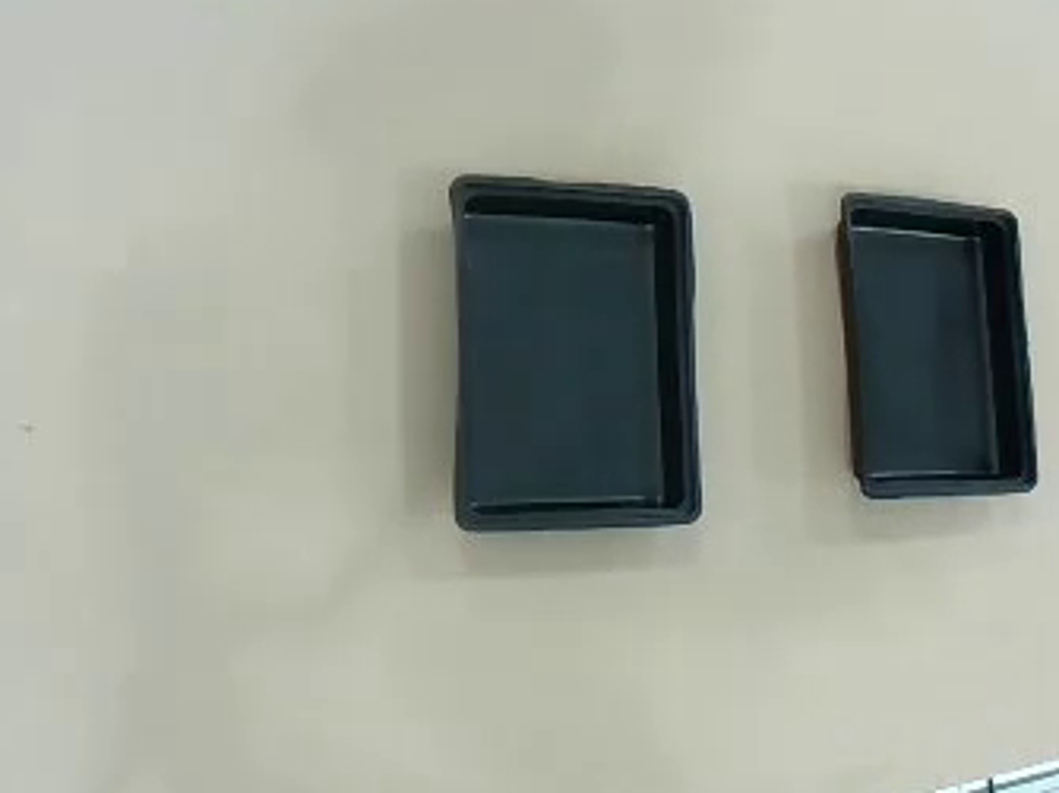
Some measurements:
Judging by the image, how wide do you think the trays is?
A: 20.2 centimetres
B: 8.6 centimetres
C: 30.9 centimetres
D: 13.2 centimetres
D
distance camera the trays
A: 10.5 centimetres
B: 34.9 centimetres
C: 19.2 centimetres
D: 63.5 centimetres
D
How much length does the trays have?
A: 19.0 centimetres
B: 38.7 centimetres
A
